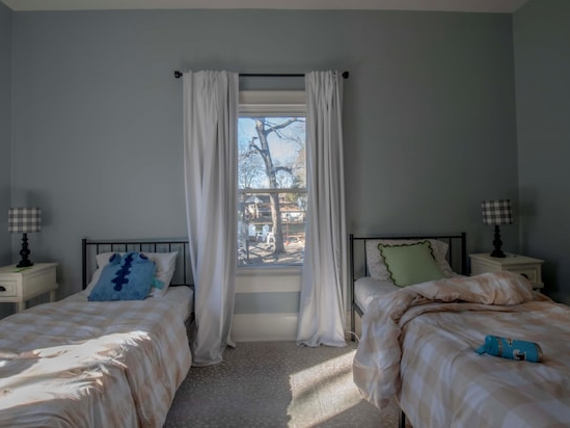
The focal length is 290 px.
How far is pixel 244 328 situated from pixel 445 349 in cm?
191

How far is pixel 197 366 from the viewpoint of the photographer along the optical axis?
2.35 m

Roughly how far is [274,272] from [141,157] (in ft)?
5.63

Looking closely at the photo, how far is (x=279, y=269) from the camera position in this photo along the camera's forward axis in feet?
9.35

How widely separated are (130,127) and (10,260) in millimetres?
1734

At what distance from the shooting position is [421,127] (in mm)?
2965

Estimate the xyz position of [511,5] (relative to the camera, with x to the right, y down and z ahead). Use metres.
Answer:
(2.22, -2.05, 2.99)

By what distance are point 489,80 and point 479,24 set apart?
58cm

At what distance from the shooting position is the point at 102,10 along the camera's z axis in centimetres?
271

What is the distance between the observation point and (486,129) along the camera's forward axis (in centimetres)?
305

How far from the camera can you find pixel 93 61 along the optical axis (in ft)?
8.88

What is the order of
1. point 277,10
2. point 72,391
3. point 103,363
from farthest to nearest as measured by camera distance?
point 277,10 > point 103,363 > point 72,391

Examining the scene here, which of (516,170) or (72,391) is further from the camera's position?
(516,170)

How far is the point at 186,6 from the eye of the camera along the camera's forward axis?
107 inches

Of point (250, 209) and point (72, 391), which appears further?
point (250, 209)

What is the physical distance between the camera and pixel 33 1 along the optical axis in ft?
8.40

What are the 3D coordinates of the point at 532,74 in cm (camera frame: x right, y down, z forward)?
(236, -134, 292)

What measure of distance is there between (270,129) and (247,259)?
4.36 ft

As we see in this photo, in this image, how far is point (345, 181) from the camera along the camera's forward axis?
2.91 meters

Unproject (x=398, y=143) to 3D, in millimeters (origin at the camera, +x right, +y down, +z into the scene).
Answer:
(1117, -698, 2947)

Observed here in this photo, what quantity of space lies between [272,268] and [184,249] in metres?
0.88

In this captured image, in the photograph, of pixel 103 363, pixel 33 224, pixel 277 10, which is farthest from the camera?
pixel 277 10
